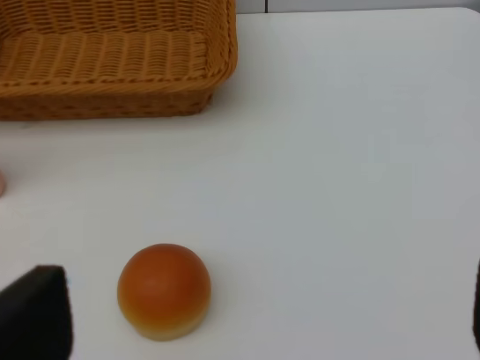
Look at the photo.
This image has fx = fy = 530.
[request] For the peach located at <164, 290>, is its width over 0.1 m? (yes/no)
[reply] No
